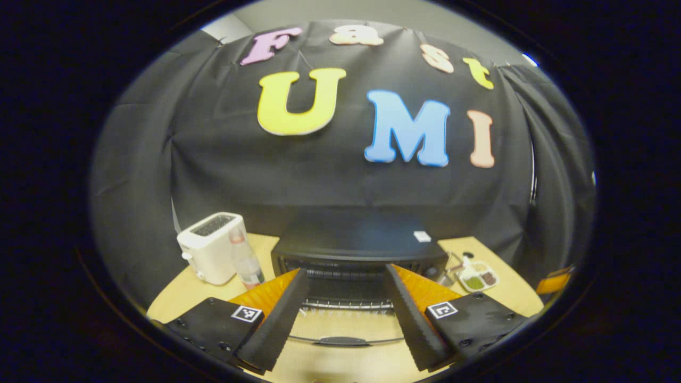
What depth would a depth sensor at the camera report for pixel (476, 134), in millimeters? around 536 millimetres
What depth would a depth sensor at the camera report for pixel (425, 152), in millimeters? around 582 millimetres
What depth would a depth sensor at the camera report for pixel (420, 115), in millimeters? around 534 millimetres
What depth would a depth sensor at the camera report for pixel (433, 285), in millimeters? around 95 millimetres
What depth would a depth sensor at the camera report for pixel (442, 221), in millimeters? around 658 millimetres
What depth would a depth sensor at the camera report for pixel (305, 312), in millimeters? around 296 millimetres
